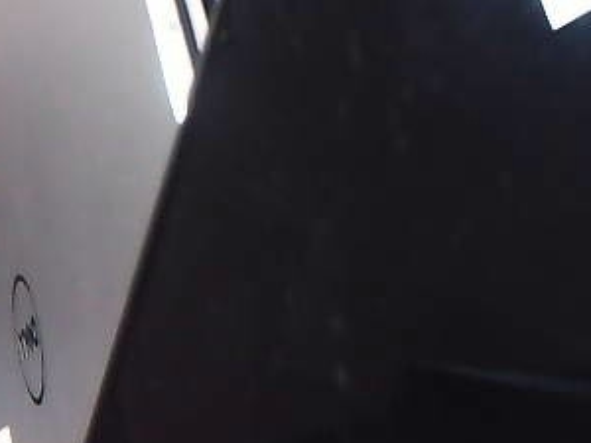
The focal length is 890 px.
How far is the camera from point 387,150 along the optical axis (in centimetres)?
10.2

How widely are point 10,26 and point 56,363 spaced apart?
93mm

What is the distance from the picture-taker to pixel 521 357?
8.8 cm

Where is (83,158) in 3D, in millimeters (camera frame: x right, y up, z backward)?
(-47, 14, -208)

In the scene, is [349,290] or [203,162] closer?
[349,290]

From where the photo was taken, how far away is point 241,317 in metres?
0.13

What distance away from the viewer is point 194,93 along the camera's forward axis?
134 mm

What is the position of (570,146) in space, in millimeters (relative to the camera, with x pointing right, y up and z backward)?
(26, 7, -81)

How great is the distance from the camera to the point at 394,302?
0.10m

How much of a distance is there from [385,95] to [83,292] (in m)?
0.14

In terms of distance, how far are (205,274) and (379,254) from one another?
0.04 metres

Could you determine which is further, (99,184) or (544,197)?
(99,184)

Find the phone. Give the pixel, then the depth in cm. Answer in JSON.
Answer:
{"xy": [536, 178], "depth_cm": 8.4}

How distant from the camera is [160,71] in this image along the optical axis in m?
0.16

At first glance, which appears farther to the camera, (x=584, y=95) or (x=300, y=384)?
(x=300, y=384)

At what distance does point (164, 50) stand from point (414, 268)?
7.8 cm

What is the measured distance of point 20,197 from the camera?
0.28m

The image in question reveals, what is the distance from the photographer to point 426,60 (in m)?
0.10
